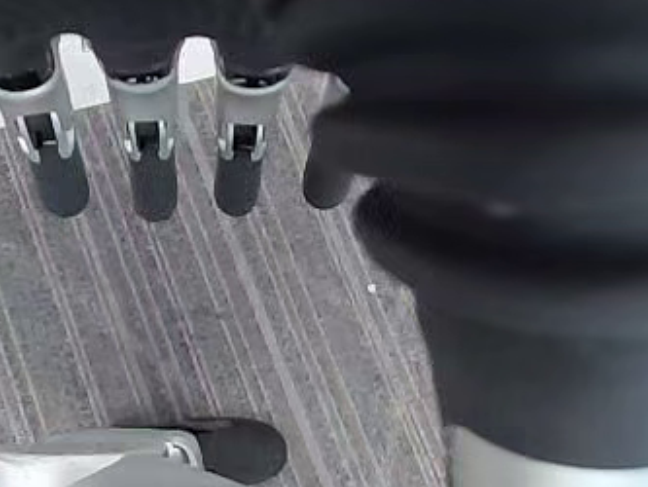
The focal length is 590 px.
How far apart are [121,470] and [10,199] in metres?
0.57

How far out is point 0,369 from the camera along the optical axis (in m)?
0.54

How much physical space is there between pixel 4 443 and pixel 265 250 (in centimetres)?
33.9

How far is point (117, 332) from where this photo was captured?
589 mm

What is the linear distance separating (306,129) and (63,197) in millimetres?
574

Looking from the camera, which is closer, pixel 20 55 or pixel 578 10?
pixel 578 10

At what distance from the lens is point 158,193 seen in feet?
0.60

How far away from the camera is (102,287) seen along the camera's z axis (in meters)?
0.60

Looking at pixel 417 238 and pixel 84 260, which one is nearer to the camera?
pixel 417 238

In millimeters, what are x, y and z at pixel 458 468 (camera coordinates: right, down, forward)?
(17, 29, 77)

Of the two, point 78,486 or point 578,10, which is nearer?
point 578,10

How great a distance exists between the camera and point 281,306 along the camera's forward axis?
65.3 centimetres

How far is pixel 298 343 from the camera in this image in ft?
2.12

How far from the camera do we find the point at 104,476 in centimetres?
11.9

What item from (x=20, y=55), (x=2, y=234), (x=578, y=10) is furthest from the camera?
(x=2, y=234)

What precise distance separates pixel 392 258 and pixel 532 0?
31 millimetres

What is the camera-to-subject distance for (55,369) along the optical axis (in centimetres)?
55.8

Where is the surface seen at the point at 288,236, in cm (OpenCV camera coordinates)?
(-4.2, -0.9, 67.9)

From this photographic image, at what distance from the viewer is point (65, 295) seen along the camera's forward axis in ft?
1.91

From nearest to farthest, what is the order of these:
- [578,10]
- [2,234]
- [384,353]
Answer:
1. [578,10]
2. [2,234]
3. [384,353]

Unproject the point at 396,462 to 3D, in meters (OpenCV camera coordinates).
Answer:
(0.076, 0.237, 0.640)

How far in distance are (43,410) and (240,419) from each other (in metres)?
0.20

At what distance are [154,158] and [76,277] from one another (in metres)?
0.47
